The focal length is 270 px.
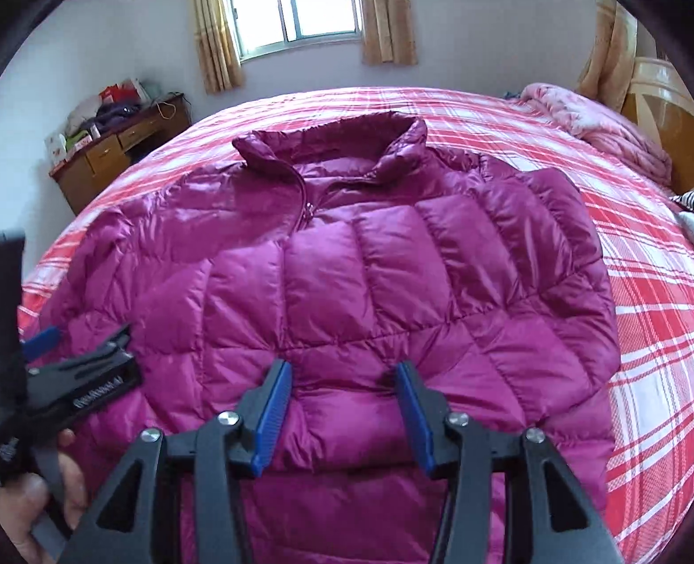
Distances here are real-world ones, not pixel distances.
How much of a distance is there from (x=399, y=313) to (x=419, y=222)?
65 millimetres

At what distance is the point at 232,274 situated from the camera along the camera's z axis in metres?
0.146

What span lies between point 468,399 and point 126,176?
83.9cm

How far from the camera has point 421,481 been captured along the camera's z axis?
80mm

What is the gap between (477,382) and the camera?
0.099 meters

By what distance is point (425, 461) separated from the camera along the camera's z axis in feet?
0.200

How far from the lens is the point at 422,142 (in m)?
0.202

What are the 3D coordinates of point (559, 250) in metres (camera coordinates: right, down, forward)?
(0.127, -0.021, 0.125)

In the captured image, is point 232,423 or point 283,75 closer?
point 232,423

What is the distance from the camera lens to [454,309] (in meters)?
0.124

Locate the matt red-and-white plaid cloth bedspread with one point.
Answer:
(648, 279)

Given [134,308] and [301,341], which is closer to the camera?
[301,341]

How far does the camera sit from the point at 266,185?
9.49 inches

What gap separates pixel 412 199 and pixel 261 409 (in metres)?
0.178

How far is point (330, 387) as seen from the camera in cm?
11.0

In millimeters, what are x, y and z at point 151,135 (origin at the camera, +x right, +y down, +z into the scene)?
(-1484, -1163, 1443)

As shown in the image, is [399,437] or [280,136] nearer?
[399,437]

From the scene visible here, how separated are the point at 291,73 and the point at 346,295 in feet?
6.536
